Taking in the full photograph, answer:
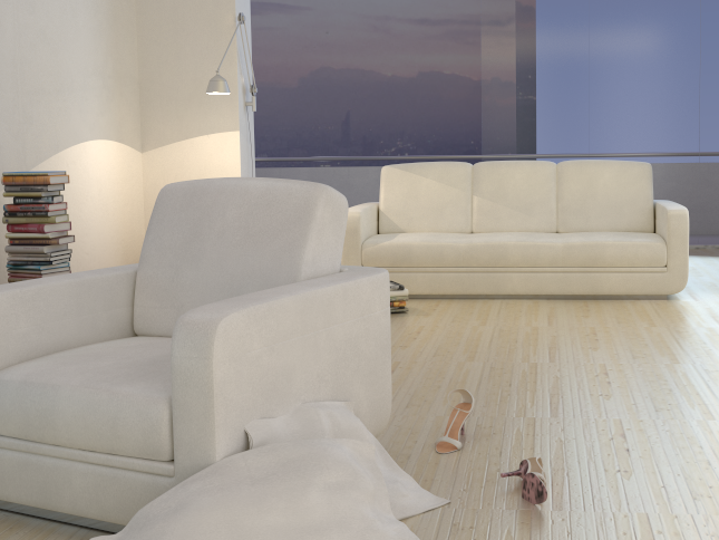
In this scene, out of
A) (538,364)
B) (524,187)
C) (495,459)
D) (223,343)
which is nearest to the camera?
(223,343)

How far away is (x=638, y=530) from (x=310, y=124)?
40.0ft

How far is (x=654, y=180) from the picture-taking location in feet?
29.3

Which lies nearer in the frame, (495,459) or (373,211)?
(495,459)

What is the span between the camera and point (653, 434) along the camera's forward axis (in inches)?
125

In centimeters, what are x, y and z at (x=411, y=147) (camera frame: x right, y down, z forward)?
(80, -187, 1507)

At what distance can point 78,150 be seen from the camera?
613 cm

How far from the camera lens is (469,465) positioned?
9.64 ft

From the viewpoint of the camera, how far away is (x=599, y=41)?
886 cm

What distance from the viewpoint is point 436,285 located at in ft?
20.4

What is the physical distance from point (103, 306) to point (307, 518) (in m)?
1.16

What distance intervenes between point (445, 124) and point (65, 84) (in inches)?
391

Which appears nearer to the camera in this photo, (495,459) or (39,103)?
(495,459)

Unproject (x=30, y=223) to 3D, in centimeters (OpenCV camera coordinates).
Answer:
(-159, -23, 493)

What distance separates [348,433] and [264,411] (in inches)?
11.5

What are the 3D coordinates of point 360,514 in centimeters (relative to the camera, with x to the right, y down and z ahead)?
(0, 56, 227)

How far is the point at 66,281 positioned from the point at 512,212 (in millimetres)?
4146

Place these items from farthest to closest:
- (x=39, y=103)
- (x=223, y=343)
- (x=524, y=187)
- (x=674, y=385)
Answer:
1. (x=524, y=187)
2. (x=39, y=103)
3. (x=674, y=385)
4. (x=223, y=343)

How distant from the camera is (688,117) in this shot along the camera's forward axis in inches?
346

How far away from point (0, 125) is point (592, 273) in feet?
11.4

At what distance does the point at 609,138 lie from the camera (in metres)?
8.95

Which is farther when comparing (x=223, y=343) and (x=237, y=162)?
(x=237, y=162)

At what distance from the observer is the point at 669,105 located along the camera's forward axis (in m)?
8.81
